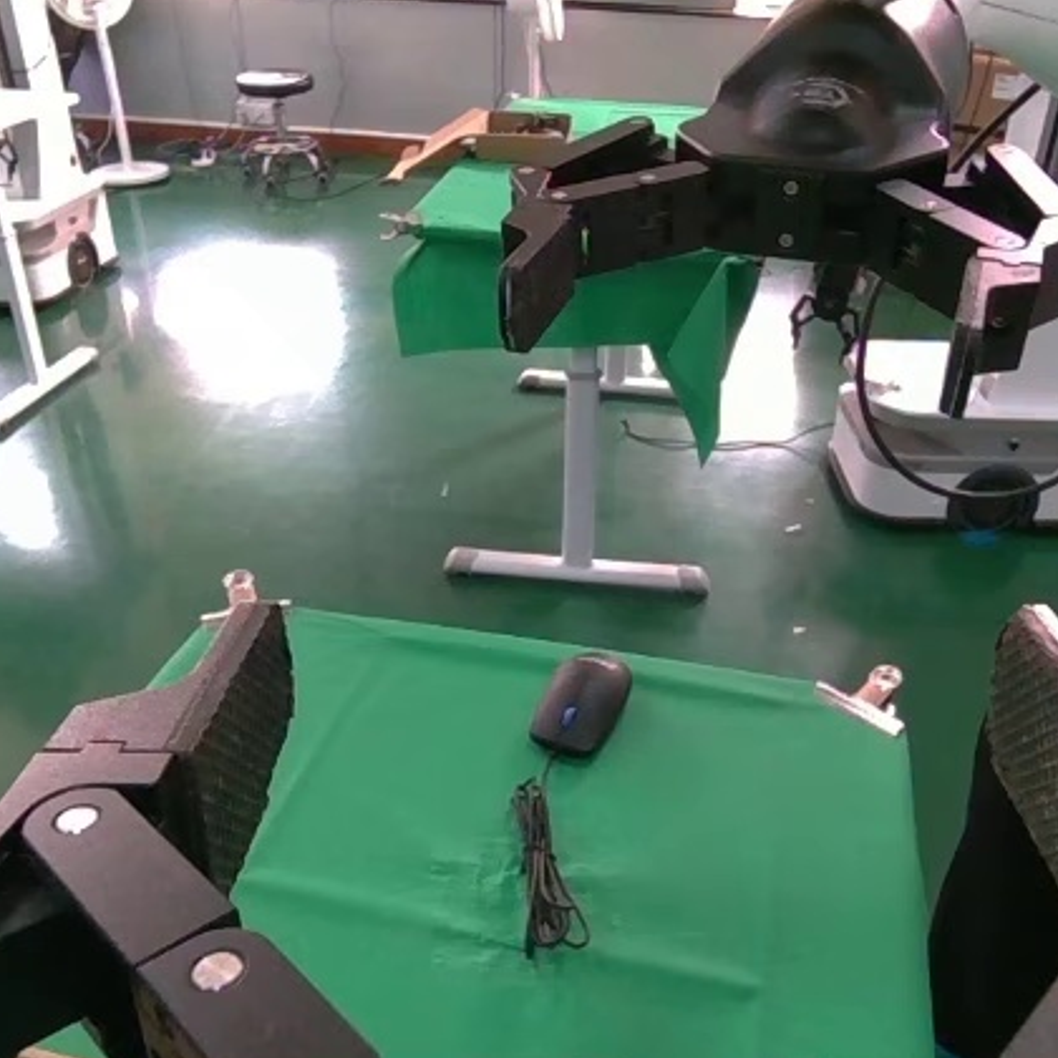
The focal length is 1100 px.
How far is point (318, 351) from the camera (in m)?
3.187
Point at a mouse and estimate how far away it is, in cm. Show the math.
Pixel: (583, 701)
Opposite edges: (546, 685), (618, 721)
Size in the image = √((618 − 546)² + (721 − 685)²) = 80 px
Real size ≈ 6.5 cm
Distance from the camera = focal length × real size ÷ size in the image = 1100 × 6.5 ÷ 80 = 89.4 cm
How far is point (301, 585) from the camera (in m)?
2.230
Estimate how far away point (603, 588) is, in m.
2.276
